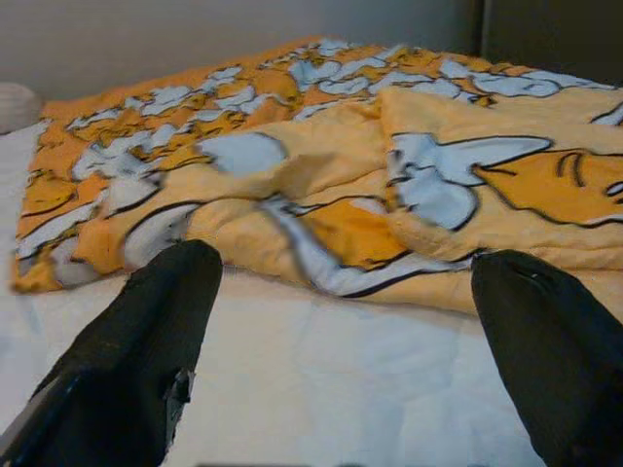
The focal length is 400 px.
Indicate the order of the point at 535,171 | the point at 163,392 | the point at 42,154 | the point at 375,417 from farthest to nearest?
1. the point at 42,154
2. the point at 535,171
3. the point at 375,417
4. the point at 163,392

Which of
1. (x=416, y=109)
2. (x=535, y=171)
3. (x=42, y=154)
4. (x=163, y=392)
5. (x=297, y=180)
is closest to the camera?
(x=163, y=392)

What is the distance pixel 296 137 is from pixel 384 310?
291 millimetres

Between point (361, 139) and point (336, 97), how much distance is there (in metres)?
0.297

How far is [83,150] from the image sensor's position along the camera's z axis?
2.460 feet

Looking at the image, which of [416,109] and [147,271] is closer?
[147,271]

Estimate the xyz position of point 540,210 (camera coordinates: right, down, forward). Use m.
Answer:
(0.201, -0.020, 0.352)

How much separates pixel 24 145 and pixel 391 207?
0.886 meters

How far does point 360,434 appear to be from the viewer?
10.45 inches

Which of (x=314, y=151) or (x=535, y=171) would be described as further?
(x=314, y=151)

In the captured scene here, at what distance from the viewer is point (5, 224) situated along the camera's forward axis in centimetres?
57.9

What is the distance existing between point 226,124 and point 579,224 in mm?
592

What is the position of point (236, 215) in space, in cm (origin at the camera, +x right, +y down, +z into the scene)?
(-7.5, -1.7, 37.5)

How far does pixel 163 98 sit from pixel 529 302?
1.018 metres

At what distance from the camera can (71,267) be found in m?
0.425

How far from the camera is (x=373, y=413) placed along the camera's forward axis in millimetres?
273

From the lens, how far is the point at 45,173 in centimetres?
68.8

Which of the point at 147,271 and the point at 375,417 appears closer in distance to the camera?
the point at 147,271

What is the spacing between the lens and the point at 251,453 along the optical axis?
261mm

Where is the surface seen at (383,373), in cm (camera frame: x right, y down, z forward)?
(5.0, 10.3, 29.2)

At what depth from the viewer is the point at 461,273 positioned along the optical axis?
31.9 cm

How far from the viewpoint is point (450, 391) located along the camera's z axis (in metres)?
0.281

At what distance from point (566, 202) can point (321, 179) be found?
24.4 centimetres
